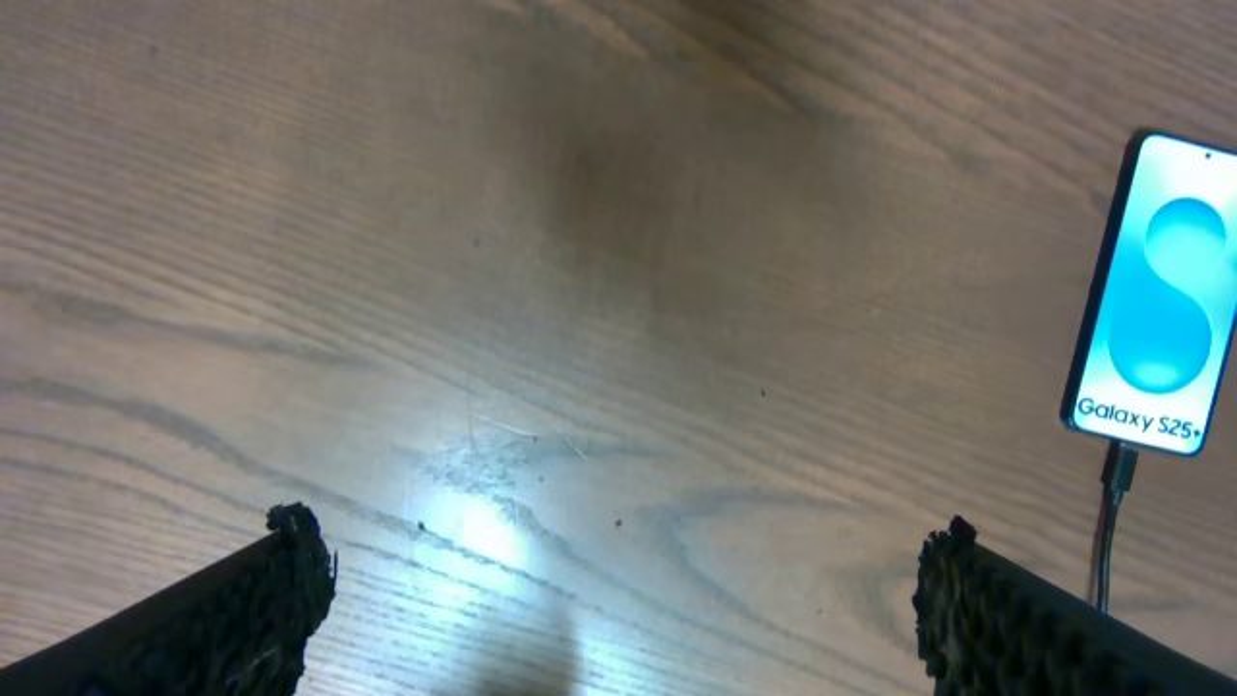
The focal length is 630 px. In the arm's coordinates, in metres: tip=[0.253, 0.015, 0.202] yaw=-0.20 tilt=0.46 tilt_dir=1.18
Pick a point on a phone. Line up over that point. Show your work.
Phone: pixel (1162, 302)
Spot straight below the gripper: (579, 413)
Error right in the picture ≈ 0.301 m
Error up in the picture ≈ 0.058 m
Picture right, in the arm's axes = (cos(yaw), sin(yaw)) = (cos(-0.20), sin(-0.20)) = (0.980, -0.199)
Picture up, in the arm's axes = (-sin(yaw), cos(yaw)) = (0.199, 0.980)
Move = error right * picture right + error up * picture up = 0.301 * (0.980, -0.199) + 0.058 * (0.199, 0.980) = (0.307, -0.003) m
New position = tip + move = (0.253, 0.015) + (0.307, -0.003) = (0.560, 0.012) m
Distance to move = sqrt(0.307^2 + (-0.003)^2) = 0.307 m
Lined up to begin with (within 0.02 m)? 0.307 >= 0.02, so no
